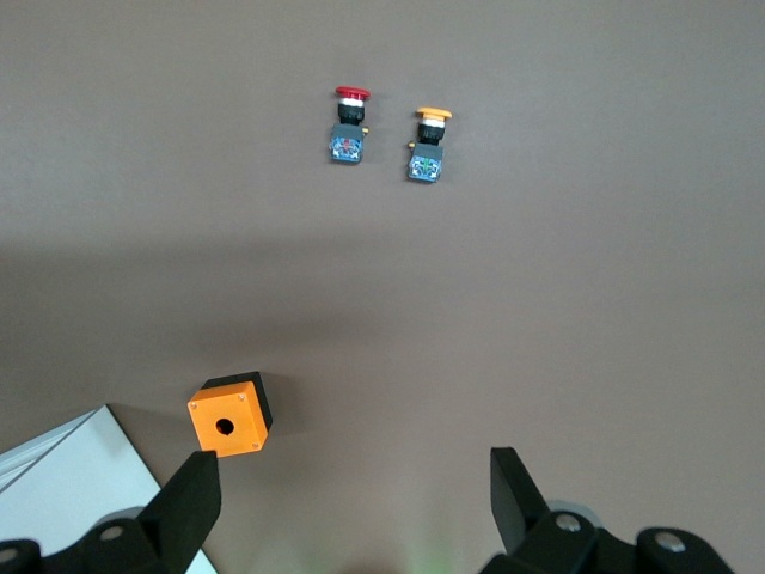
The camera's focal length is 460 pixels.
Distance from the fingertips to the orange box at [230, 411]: 16.6 in.
